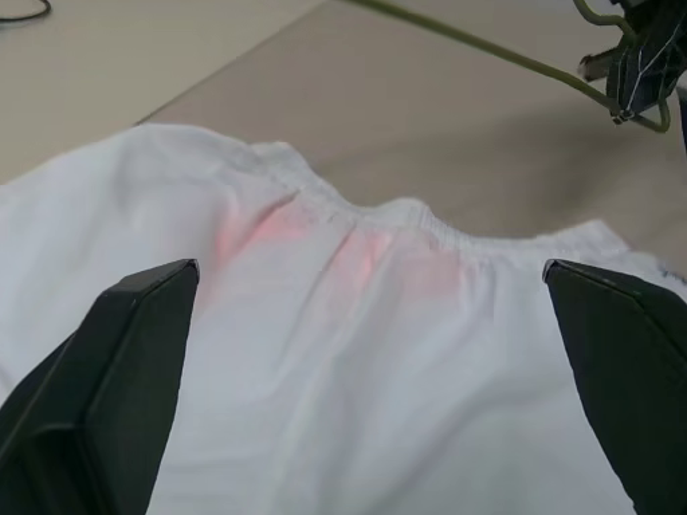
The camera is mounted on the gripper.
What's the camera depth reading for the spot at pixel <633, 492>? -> Approximately 7.8 centimeters.
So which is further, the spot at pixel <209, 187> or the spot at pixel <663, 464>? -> The spot at pixel <209, 187>.
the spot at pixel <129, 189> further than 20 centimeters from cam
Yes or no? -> Yes.
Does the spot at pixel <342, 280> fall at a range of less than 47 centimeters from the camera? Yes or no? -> Yes.
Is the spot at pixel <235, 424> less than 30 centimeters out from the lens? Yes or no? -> Yes.
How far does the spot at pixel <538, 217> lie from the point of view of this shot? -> Approximately 33.2 centimeters.
